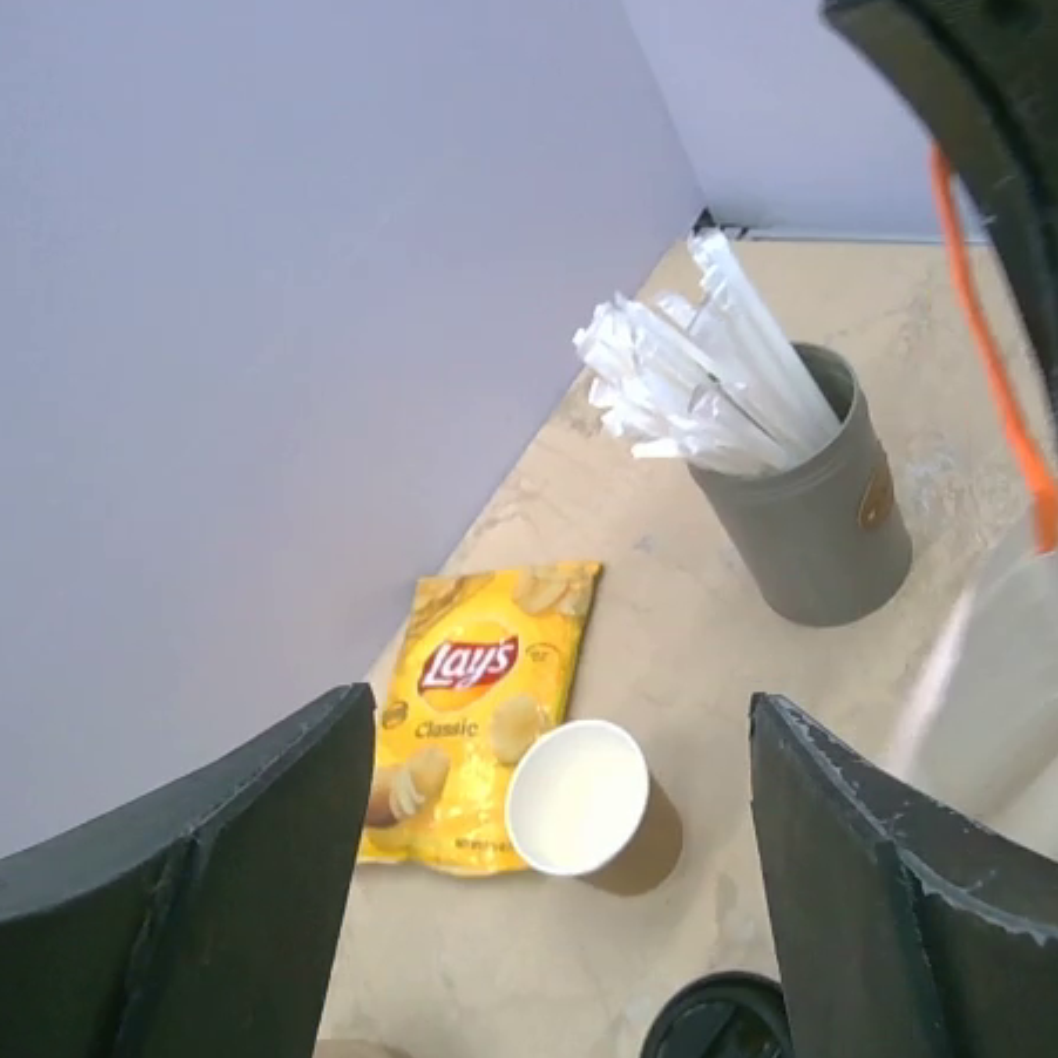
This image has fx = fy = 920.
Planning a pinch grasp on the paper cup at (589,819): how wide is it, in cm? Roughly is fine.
About 8cm.
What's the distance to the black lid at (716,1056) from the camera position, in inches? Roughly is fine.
15in, roughly.
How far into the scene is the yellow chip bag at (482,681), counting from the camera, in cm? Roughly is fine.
Approximately 67cm.
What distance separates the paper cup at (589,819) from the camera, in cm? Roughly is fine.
Somewhere near 50cm.
